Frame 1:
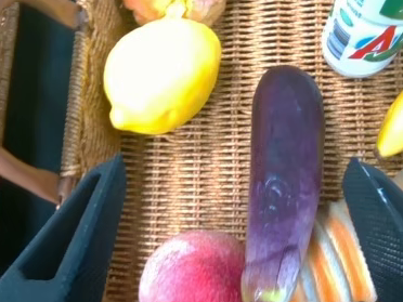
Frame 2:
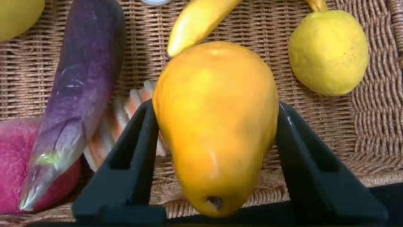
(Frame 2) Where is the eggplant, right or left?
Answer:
Left.
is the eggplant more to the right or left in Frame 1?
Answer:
Right.
